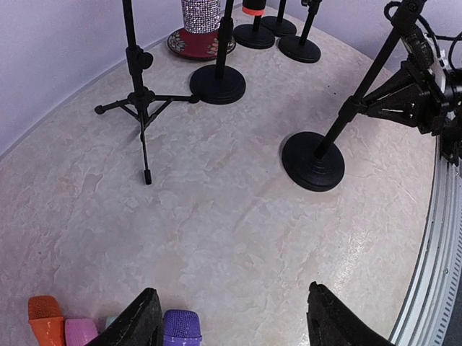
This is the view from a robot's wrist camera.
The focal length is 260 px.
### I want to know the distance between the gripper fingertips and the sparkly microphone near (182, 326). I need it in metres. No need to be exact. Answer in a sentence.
From the end effector fingertips to the sparkly microphone near (182, 326) it is 0.19 metres.

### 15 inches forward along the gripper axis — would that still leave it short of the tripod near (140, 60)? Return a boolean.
False

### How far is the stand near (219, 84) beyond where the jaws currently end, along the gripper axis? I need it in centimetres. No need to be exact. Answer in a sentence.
Along the tool axis, the stand near (219, 84) sits beyond the tool tip by 43 centimetres.

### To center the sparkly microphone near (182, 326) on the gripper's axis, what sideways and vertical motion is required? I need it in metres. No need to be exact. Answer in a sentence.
The sideways and vertical offset from the gripper's axis to the sparkly microphone near (182, 326) is 0.05 metres to the left and 0.16 metres down.

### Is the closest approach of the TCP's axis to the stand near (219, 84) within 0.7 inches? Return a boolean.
False

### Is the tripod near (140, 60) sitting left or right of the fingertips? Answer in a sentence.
Horizontally, the tripod near (140, 60) is offset from the gripper to the left.

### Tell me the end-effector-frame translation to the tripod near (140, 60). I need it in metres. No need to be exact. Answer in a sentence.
In the end effector's frame, the offset from the fingertips to the tripod near (140, 60) is 0.11 metres to the left, 0.09 metres up and 0.25 metres forward.

